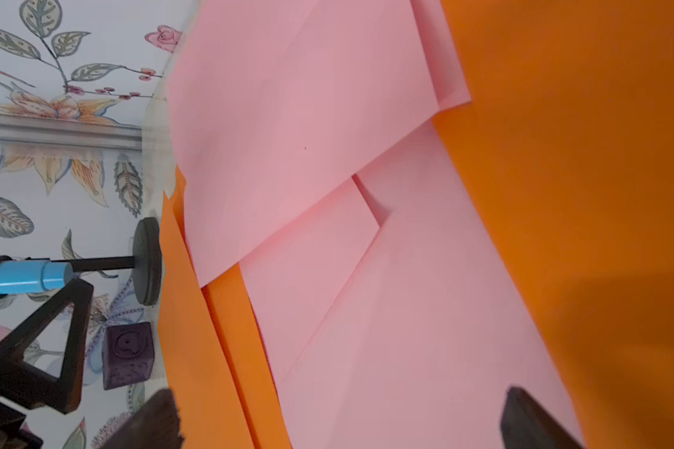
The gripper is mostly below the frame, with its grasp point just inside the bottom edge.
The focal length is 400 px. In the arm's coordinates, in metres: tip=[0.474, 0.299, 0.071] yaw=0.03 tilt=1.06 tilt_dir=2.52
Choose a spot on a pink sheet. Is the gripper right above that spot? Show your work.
Pink sheet: at (425, 343)
Where the gripper would land: (476, 376)
Offset right in the picture: about -0.021 m
Offset up in the picture: about 0.006 m
Picture right, in the arm's axes = (cos(yaw), sin(yaw)) = (cos(0.03), sin(0.03)) = (1.000, 0.030)
Picture up, in the arm's axes = (-sin(yaw), cos(yaw)) = (-0.030, 1.000)
Move = offset right * picture right + offset up * picture up = -0.021 * (1.000, 0.030) + 0.006 * (-0.030, 1.000) = (-0.021, 0.005) m
Target = tip + move = (0.474, 0.299) + (-0.021, 0.005) = (0.453, 0.304) m
Distance to move = sqrt((-0.021)^2 + 0.005^2) = 0.022 m
Lined up (within 0.02 m)? 0.022 >= 0.02, so no
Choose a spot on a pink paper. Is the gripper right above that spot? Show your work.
Pink paper: at (299, 269)
Where the gripper would land: (476, 376)
Offset right in the picture: about -0.107 m
Offset up in the picture: about 0.024 m
Picture right, in the arm's axes = (cos(yaw), sin(yaw)) = (cos(0.03), sin(0.03)) = (1.000, 0.030)
Picture up, in the arm's axes = (-sin(yaw), cos(yaw)) = (-0.030, 1.000)
Move = offset right * picture right + offset up * picture up = -0.107 * (1.000, 0.030) + 0.024 * (-0.030, 1.000) = (-0.108, 0.021) m
Target = tip + move = (0.474, 0.299) + (-0.108, 0.021) = (0.366, 0.320) m
Distance to move = sqrt((-0.108)^2 + 0.021^2) = 0.110 m
Lined up (within 0.02 m)? 0.110 >= 0.02, so no
